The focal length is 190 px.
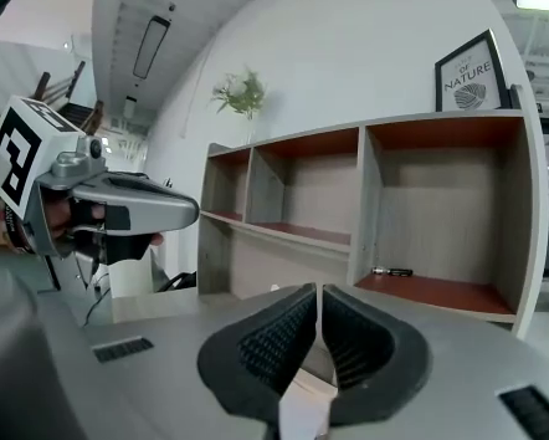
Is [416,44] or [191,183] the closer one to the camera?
[416,44]

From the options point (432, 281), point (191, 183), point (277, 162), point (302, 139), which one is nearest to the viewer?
point (432, 281)

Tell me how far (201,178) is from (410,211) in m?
1.09

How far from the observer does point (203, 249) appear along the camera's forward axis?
2.530 feet

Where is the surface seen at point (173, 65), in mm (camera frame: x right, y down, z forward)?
(-1496, -1983, 1978)

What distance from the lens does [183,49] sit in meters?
1.69

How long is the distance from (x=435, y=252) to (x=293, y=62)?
794 millimetres

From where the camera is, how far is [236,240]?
786 mm

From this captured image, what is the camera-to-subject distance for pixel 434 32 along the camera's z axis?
21.9 centimetres

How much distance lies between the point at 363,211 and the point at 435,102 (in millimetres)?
311

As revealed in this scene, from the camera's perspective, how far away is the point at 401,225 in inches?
13.17

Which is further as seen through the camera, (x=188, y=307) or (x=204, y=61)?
(x=204, y=61)

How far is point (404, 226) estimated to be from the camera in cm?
33.1

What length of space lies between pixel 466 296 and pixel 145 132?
178.44 inches

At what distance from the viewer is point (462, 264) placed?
0.805 feet

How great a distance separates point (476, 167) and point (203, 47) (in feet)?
8.86

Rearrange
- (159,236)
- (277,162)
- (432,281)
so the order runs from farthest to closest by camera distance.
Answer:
(277,162), (432,281), (159,236)

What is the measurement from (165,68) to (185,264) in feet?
8.70

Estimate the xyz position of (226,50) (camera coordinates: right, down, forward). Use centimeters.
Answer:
(-44.4, -127.1, 112.4)

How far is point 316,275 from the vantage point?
49.2cm

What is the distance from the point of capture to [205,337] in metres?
0.06

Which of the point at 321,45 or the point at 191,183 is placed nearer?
the point at 321,45

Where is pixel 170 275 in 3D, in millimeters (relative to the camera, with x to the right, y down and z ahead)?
(-897, 483, 1588)
